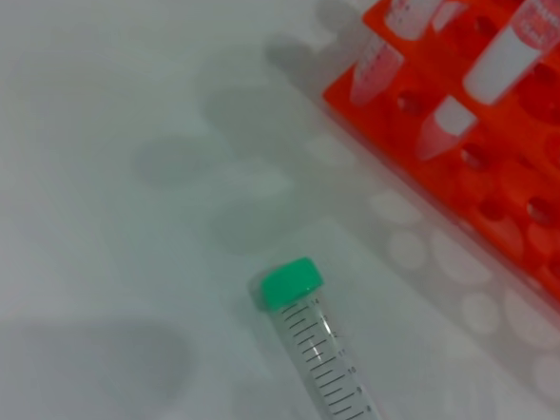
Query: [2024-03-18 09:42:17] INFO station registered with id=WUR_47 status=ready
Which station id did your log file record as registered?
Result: WUR_47
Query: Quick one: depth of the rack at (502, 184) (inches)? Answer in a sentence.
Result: From the lens, the rack at (502, 184) is about 10.1 inches away.
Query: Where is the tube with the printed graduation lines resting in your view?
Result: It is lying on the pale table surface, outside the rack.
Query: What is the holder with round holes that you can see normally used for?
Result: It is used to hold tubes upright in a lab.
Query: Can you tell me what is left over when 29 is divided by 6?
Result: 5
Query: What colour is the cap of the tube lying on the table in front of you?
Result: Green
